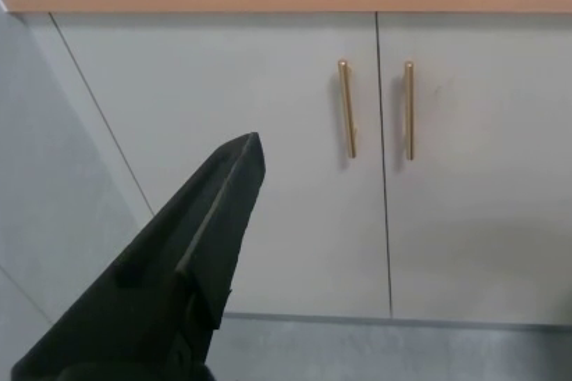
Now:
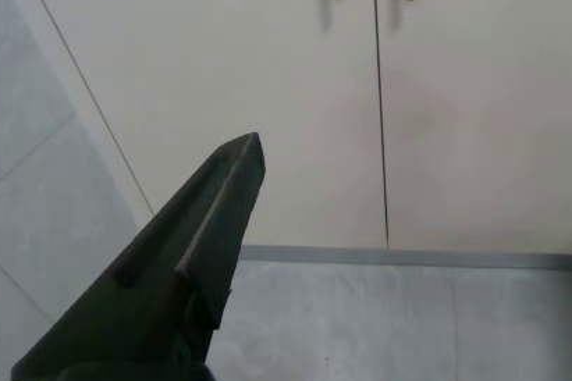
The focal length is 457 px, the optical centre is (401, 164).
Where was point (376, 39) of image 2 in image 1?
[383, 175]
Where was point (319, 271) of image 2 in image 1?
[331, 331]
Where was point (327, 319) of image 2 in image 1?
[339, 376]
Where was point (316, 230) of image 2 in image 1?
[330, 302]
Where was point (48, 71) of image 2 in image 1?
[115, 194]
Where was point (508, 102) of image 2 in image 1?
[491, 218]
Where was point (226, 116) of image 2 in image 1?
[258, 224]
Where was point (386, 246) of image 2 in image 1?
[389, 315]
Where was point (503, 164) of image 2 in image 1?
[487, 259]
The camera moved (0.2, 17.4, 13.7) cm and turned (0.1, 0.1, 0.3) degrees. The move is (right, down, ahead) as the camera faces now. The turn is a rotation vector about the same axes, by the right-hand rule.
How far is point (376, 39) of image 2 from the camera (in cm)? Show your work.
In image 1: (383, 175)
Lens distortion: small
With the camera's turn undone = (383, 175) rotated by (-0.1, -0.1, -0.3) degrees = (382, 176)
Shift in y = 176 - 39 = 137 px
Pixels from centre = 176 - 164 = 12 px
Depth = (focal length · move down - pixels from centre · move ahead) / shift = (457 · 17.4 - 12 · 13.7) / 137 = (7951.8 - 164.4) / 137 = 7787.4 / 137 = 56.8 cm
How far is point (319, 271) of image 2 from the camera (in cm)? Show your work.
In image 1: (331, 331)
Lens distortion: small
With the camera's turn undone = (331, 331) rotated by (-0.1, -0.1, -0.3) degrees = (331, 332)
Shift in y = 332 - 271 = 61 px
Pixels from centre = 332 - 164 = 168 px
Depth = (focal length · move down - pixels from centre · move ahead) / shift = (457 · 17.4 - 168 · 13.7) / 61 = (7951.8 - 2301.6) / 61 = 5650.2 / 61 = 92.6 cm
